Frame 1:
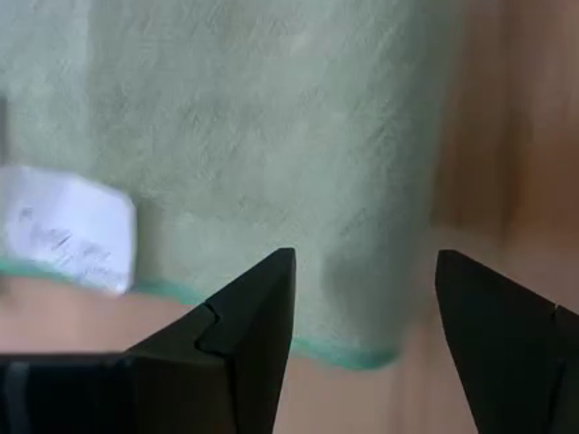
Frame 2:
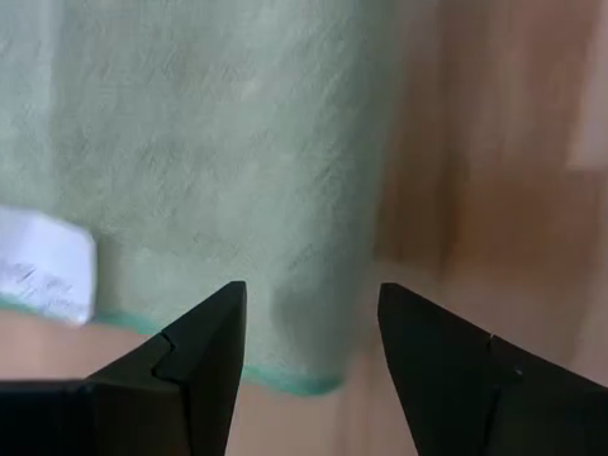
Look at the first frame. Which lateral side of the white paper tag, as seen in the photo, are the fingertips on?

right

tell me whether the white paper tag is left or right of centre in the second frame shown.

left

